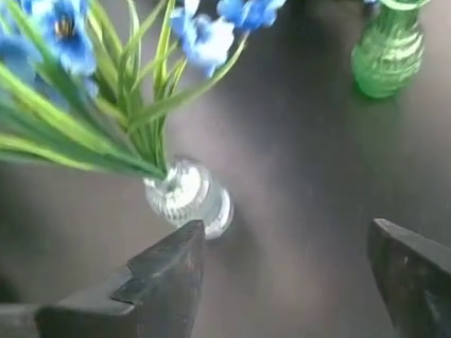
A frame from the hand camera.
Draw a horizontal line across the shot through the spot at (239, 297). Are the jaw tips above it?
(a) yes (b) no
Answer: a
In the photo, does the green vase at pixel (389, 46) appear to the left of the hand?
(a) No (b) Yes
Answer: a
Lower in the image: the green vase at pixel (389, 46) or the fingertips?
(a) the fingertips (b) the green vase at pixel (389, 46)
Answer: a
